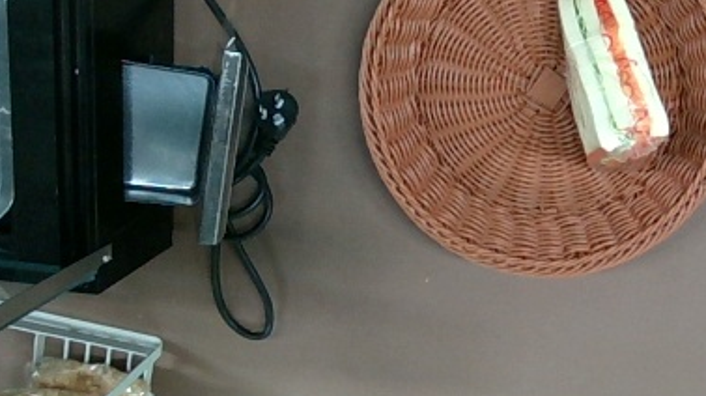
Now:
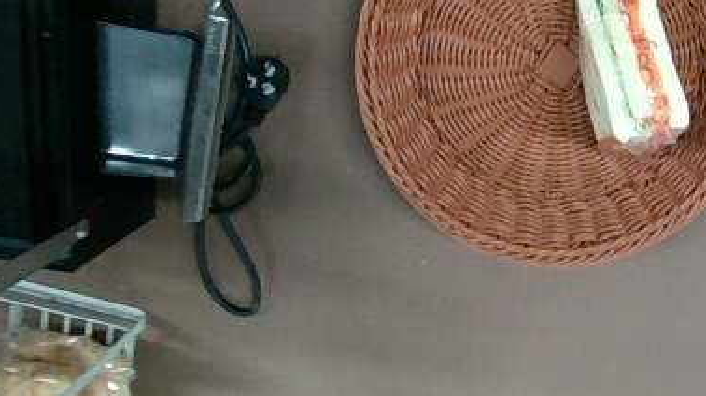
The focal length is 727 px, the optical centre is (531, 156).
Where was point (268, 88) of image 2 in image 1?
[278, 119]
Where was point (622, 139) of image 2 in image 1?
[608, 148]
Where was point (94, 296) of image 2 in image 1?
[113, 325]
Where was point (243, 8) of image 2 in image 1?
[255, 46]
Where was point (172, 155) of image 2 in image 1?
[189, 184]
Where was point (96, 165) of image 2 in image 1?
[119, 194]
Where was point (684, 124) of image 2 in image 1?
[664, 133]
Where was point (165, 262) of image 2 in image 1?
[181, 290]
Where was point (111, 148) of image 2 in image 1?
[132, 179]
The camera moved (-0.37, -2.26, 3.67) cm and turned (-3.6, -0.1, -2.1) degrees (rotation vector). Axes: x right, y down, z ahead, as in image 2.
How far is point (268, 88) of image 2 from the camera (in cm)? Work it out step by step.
In image 1: (278, 119)
Lens distortion: small
With the camera's turn undone = (278, 119) rotated by (3.6, 0.1, 2.1) degrees = (280, 64)
Disparity in y = 64 - 88 = -24 px
Pixels from centre = 64 - 156 = -92 px
Depth = (focal length * move down - pixels from centre * move ahead) / disparity = (727 * (-2.26) - (-92) * 3.67) / (-24) = (-1643.02 - (-337.64)) / (-24) = -1305.38 / (-24) = 54.4 cm
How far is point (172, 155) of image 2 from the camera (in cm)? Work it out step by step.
In image 1: (189, 184)
Lens distortion: small
With the camera's turn undone = (189, 184) rotated by (3.6, 0.1, 2.1) degrees = (191, 126)
Disparity in y = 126 - 155 = -29 px
Pixels from centre = 126 - 156 = -30 px
Depth = (focal length * move down - pixels from centre * move ahead) / disparity = (727 * (-2.26) - (-30) * 3.67) / (-29) = (-1643.02 - (-110.1)) / (-29) = -1532.92 / (-29) = 52.9 cm
